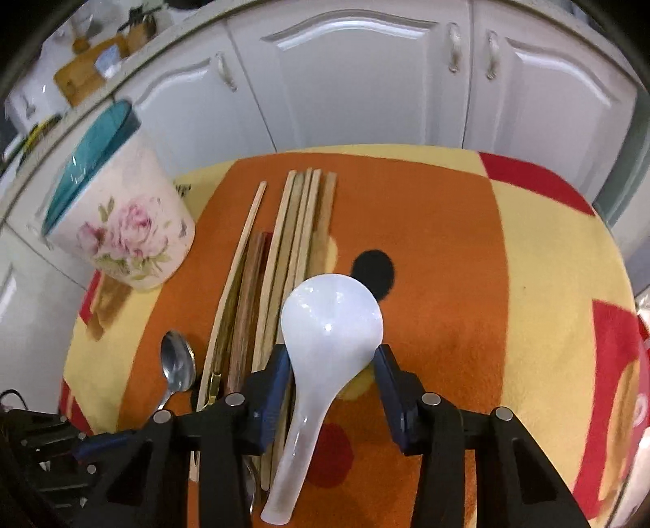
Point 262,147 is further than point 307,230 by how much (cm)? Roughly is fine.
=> 38 cm
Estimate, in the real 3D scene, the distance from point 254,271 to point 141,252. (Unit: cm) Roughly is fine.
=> 9 cm
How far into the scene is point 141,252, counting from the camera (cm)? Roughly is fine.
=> 15 cm
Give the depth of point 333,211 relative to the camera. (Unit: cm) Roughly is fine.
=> 18 cm
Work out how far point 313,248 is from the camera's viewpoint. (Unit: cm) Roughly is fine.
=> 16 cm
